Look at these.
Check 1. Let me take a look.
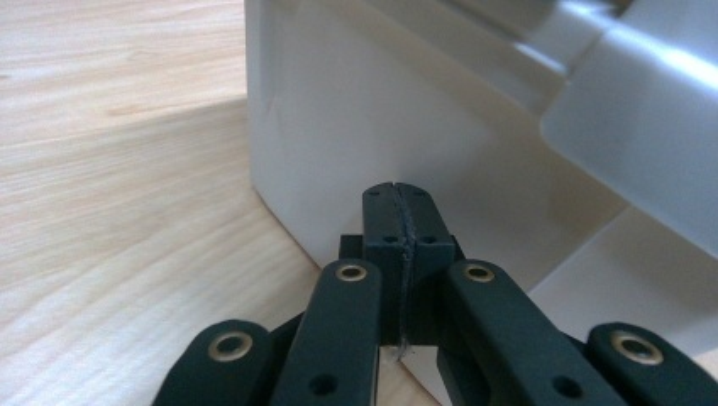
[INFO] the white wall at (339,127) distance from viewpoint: 4.6 inches
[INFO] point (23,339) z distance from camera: 5.0 inches
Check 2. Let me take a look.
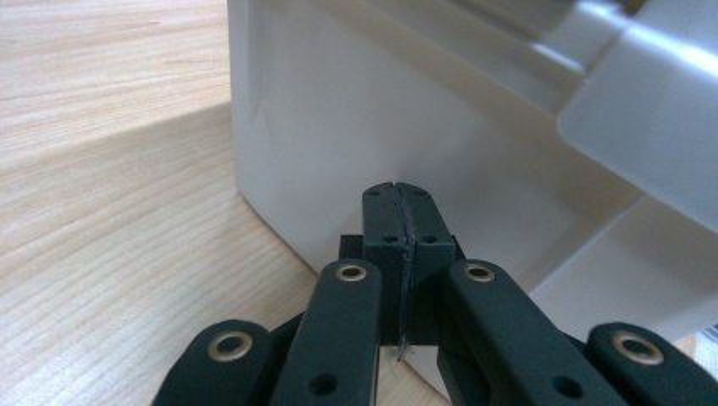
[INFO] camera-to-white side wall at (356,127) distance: 4.2 inches
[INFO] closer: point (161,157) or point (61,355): Point (61,355)
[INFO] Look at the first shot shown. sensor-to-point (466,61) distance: 3.0 inches
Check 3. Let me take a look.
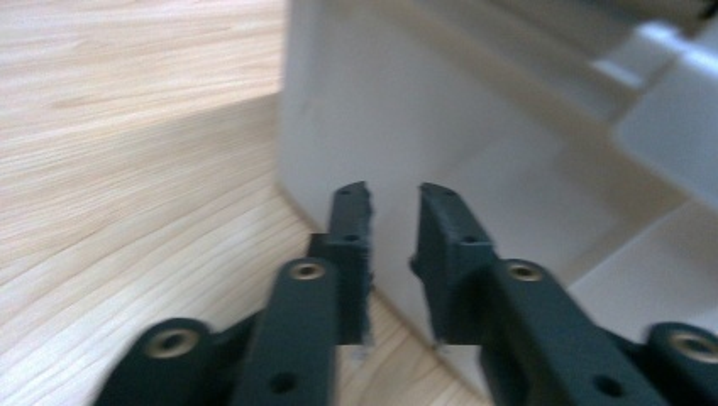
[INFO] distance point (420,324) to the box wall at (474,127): 3.9 inches
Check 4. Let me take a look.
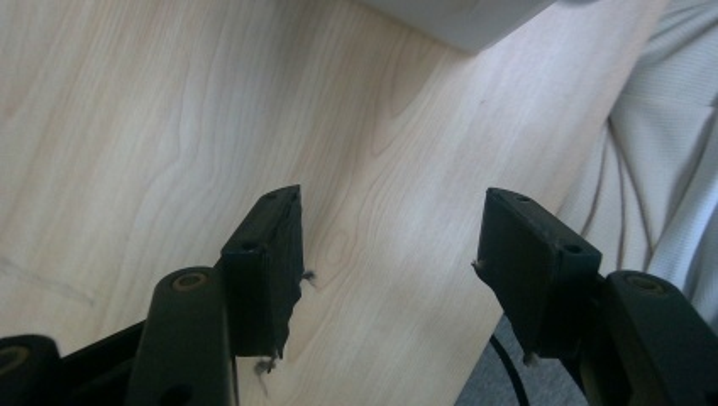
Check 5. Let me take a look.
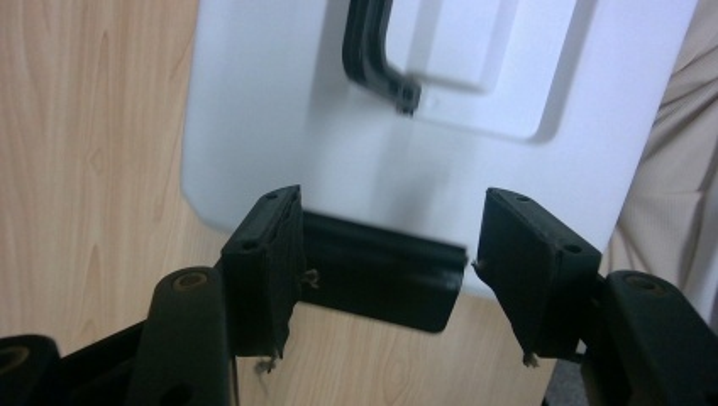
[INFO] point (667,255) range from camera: 12.6 inches
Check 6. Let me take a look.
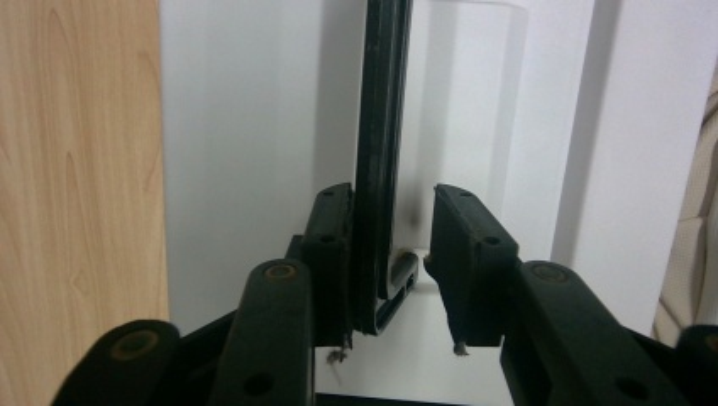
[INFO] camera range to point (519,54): 5.2 inches
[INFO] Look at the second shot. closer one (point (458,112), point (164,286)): Point (458,112)
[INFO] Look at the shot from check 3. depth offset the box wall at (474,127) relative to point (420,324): -2.7 inches
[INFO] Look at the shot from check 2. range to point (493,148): 3.2 inches
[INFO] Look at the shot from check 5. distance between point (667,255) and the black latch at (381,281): 12.5 inches
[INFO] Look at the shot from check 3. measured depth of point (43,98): 7.9 inches
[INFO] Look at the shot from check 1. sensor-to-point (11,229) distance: 6.0 inches
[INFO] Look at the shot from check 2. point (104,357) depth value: 5.0 inches
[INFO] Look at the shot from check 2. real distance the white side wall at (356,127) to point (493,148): 1.6 inches
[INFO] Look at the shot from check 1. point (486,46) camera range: 2.8 inches
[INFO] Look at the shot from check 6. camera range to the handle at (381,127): 3.5 inches
